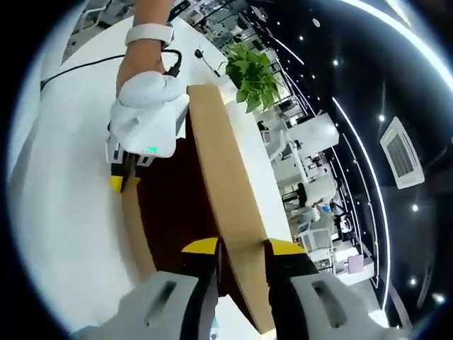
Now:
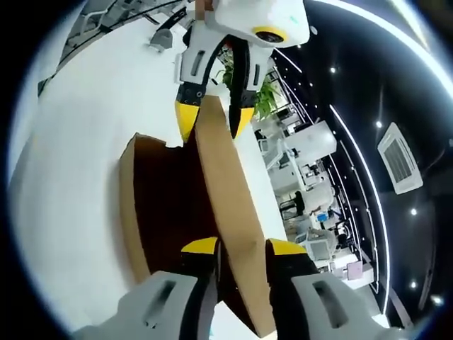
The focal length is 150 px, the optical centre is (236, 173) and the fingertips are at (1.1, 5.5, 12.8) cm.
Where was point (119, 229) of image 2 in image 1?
[123, 224]
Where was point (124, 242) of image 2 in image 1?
[128, 237]
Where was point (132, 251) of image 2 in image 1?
[137, 244]
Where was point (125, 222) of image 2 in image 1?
[129, 219]
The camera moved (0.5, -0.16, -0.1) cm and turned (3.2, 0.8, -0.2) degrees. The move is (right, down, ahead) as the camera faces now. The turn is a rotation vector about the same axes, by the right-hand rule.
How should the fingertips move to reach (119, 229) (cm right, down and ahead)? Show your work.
In image 1: (123, 224)
Lens distortion: too large to triangulate
Depth by eye ~ 18.4 cm
Right of the camera ~ -20.1 cm
Down from the camera ~ 9.7 cm
From the fingertips = (right, down, depth) - fingertips = (-20.1, 9.7, 18.4) - (1.1, 5.5, 12.8) = (-21.2, 4.2, 5.6) cm
Between the fingers? no
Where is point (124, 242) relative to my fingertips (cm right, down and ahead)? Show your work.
In image 1: (128, 237)
Lens distortion: too large to triangulate
Depth by eye ~ 18.2 cm
Right of the camera ~ -19.2 cm
Down from the camera ~ 11.9 cm
From the fingertips = (right, down, depth) - fingertips = (-19.2, 11.9, 18.2) - (1.1, 5.5, 12.8) = (-20.3, 6.4, 5.4) cm
Between the fingers? no
